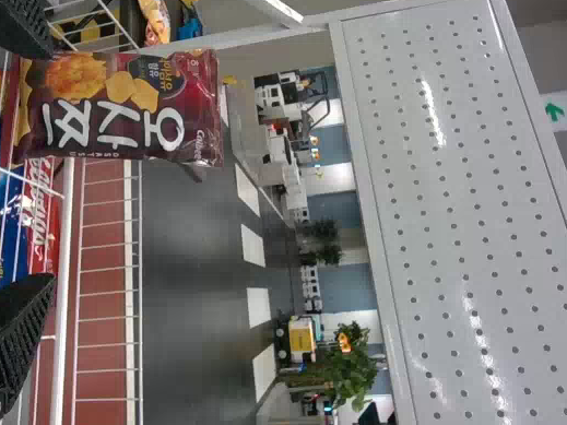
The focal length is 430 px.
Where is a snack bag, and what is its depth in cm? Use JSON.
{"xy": [94, 106], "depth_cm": 46.4}
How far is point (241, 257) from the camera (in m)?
5.825
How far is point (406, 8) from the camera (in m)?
0.500
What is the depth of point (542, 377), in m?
0.363
